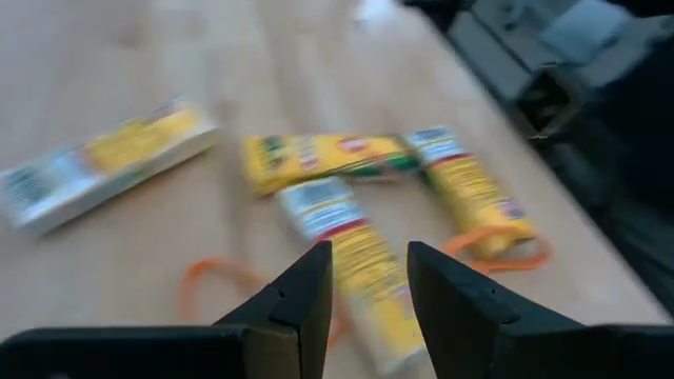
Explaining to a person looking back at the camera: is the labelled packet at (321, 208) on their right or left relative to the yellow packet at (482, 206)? right
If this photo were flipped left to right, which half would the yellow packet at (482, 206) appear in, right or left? left
